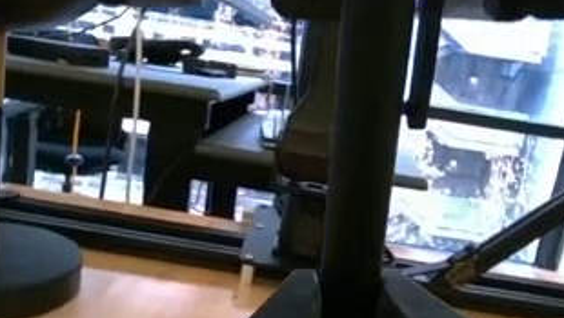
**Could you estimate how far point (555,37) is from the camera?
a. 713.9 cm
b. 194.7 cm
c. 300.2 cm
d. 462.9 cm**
c

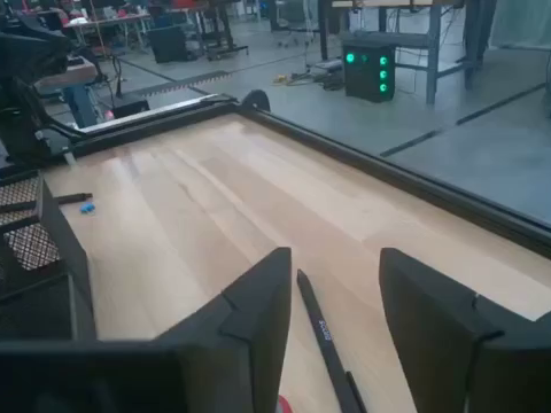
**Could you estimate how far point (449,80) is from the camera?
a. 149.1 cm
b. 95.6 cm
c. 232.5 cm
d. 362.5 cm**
d

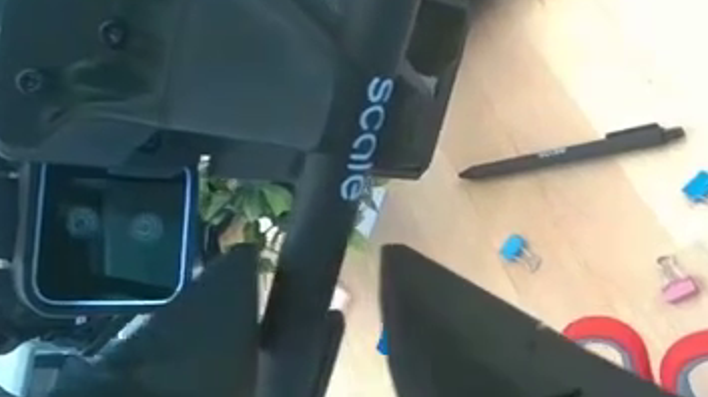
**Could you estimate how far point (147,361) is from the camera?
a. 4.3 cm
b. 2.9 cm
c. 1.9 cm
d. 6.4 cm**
d

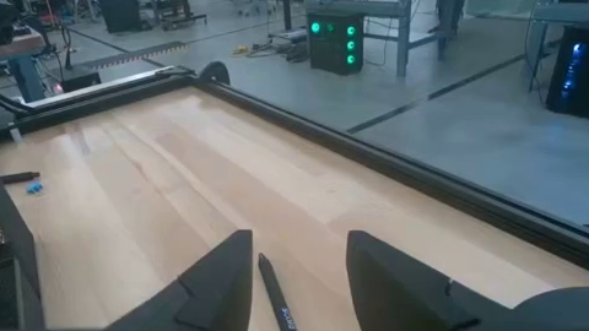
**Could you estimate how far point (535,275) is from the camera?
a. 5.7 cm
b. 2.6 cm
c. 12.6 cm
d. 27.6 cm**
d

